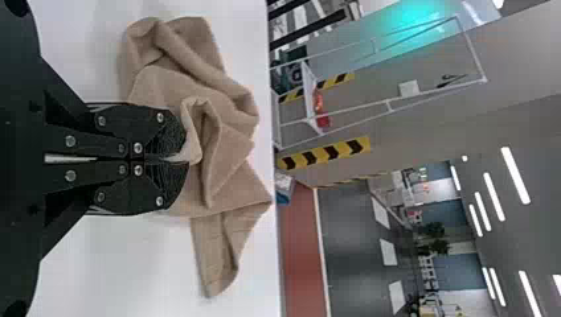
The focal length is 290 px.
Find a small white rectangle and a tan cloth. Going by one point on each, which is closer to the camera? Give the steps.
Small white rectangle: at (396, 301), depth ≈ 593.3 cm
Tan cloth: at (176, 78), depth ≈ 35.3 cm
Comparison: 35.3 < 593.3
Closer: tan cloth
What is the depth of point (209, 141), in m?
0.382
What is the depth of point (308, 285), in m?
2.580
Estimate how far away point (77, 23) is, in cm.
30.2
